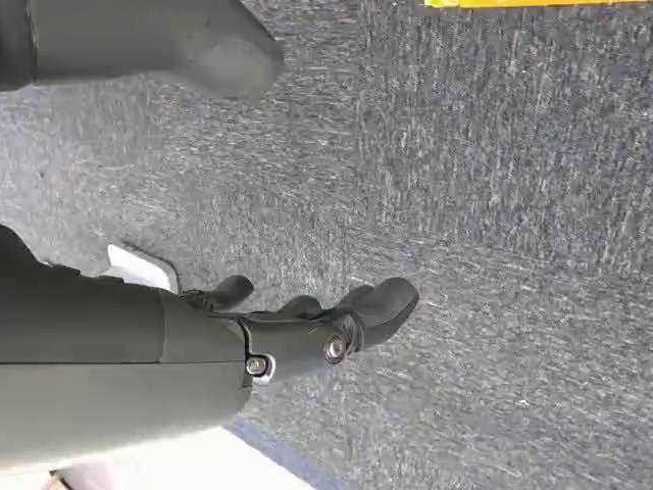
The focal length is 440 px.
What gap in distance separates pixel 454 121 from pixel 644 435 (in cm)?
51.1

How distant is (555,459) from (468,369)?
19.6 centimetres

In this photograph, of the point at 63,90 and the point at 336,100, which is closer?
the point at 336,100

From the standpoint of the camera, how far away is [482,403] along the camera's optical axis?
77.6 centimetres

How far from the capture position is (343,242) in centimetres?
80.1

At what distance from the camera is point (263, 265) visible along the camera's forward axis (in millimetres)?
948

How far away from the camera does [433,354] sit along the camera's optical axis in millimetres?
791

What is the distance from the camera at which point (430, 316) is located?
762 mm

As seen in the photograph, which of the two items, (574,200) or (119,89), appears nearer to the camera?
(574,200)

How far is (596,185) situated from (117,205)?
1.099m

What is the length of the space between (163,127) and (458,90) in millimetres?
643

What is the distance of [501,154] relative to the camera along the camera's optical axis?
1.952ft

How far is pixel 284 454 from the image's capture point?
1223 mm

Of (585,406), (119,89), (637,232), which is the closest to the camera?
(637,232)

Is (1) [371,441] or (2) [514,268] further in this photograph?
(1) [371,441]

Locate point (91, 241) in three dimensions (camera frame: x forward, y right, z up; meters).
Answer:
(1.359, -0.755, 0.012)

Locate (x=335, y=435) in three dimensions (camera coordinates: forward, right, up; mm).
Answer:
(1050, 19, -453)

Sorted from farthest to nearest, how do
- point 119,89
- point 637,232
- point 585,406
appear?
point 119,89 → point 585,406 → point 637,232

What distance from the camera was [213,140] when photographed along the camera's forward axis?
88.0cm

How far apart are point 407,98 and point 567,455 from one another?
613 millimetres

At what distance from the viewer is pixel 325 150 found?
74.2cm

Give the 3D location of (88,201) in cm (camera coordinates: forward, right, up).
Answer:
(126.8, -71.3, 13.0)

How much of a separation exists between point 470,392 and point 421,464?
0.833 ft
